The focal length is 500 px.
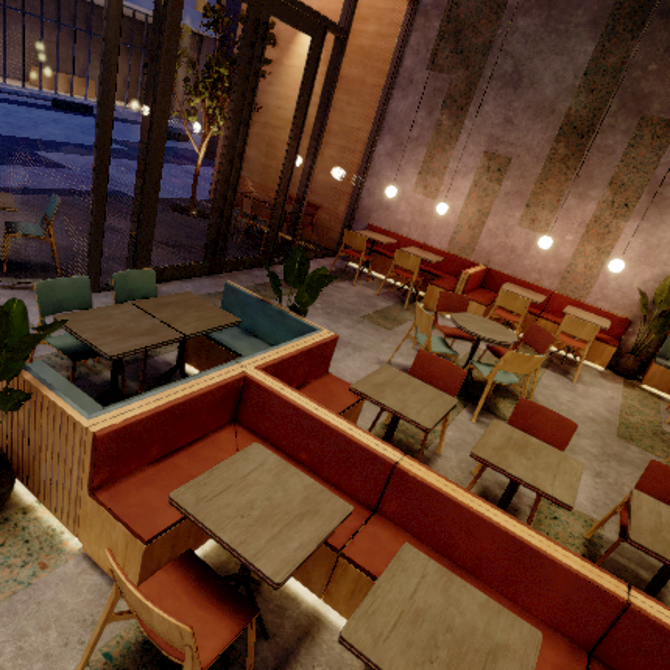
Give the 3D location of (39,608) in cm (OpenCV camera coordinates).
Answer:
(-143, 133, 225)

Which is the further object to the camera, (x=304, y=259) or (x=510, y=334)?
(x=510, y=334)

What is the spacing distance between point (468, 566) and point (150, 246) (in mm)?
5074

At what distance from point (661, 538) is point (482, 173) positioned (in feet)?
23.8

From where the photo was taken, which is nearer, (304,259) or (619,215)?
(304,259)

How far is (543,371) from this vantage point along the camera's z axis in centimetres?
744

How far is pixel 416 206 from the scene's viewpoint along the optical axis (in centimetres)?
973

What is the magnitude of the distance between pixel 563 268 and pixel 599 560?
20.2ft

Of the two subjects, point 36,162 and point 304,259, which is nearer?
point 304,259

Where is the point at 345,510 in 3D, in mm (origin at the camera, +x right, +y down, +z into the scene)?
(42, 856, 2406)

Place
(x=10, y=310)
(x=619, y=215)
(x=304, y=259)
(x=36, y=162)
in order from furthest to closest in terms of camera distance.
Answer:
(x=36, y=162) > (x=619, y=215) > (x=304, y=259) > (x=10, y=310)

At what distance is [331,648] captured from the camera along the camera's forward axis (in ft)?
8.37

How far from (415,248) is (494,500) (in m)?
5.80

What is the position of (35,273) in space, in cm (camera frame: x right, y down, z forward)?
(-354, -72, 560)

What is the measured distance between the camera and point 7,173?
10806 millimetres

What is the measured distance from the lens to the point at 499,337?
569 cm

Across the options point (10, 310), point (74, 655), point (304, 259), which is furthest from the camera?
point (304, 259)

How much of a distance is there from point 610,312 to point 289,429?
7.16 m

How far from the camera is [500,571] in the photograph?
104 inches

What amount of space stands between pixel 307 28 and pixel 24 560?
705 cm

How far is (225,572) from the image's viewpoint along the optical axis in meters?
2.76

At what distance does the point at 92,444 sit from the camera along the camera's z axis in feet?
7.67

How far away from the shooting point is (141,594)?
5.25ft
